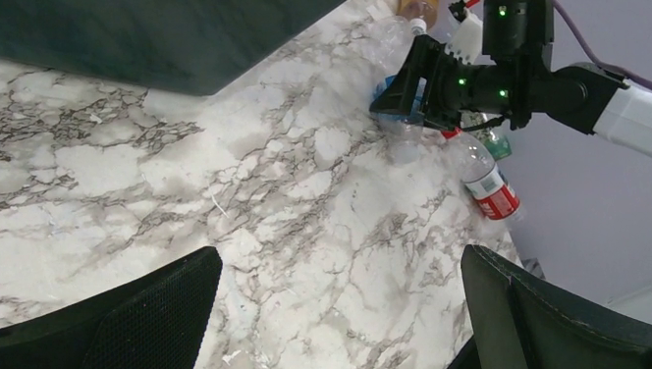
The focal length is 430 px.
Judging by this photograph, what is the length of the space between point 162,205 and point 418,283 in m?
0.348

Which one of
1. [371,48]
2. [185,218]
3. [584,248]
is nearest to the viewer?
[185,218]

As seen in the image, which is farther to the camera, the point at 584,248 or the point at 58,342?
the point at 584,248

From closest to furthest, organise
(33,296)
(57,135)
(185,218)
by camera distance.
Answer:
(33,296) → (57,135) → (185,218)

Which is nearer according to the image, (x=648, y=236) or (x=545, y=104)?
(x=545, y=104)

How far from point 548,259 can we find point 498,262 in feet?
2.666

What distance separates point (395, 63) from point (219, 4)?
0.459 meters

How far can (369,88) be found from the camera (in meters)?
0.633

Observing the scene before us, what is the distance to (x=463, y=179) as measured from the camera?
0.724 m

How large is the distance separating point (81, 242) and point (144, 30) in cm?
15.8

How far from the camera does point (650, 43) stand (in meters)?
0.636

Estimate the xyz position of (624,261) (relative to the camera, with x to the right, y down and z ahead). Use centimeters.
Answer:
(54.5, 14.0, 72.3)

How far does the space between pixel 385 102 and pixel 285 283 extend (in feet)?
0.934

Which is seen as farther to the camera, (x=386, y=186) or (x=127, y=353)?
(x=386, y=186)

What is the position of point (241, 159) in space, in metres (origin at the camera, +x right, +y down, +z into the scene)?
(-0.084, -0.025, 0.437)

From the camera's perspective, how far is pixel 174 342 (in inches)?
4.48

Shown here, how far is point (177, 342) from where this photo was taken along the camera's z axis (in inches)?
4.55

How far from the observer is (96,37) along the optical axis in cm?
30.8

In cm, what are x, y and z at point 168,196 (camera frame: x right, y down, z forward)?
(-13.4, 1.1, 37.5)

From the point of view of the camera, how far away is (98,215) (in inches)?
13.12

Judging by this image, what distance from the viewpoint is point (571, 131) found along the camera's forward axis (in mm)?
735

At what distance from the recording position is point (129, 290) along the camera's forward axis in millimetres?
102

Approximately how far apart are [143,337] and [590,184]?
82.3cm
